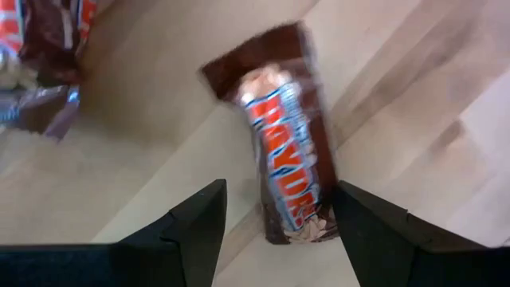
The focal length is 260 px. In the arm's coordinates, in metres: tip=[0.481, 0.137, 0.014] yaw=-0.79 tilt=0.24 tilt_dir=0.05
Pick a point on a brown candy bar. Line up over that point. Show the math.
Brown candy bar: at (284, 131)
Going straight down, the gripper lands at: (281, 190)
Error right in the image ≈ -0.004 m
Error up in the image ≈ 0.028 m
Image right, in the arm's axes = (cos(yaw), sin(yaw)) = (cos(-0.79), sin(-0.79)) = (0.704, -0.710)
Image up, in the arm's axes = (-sin(yaw), cos(yaw)) = (0.710, 0.704)
Move = error right · image right + error up · image up = -0.004 · (0.704, -0.710) + 0.028 · (0.710, 0.704) = (0.017, 0.023) m
Target = tip + move = (0.481, 0.137) + (0.017, 0.023) = (0.498, 0.160) m
Distance to move = √(0.017² + 0.023²) = 0.029 m
Lined up before moving (within 0.02 m)? 0.029 ≥ 0.02, so no
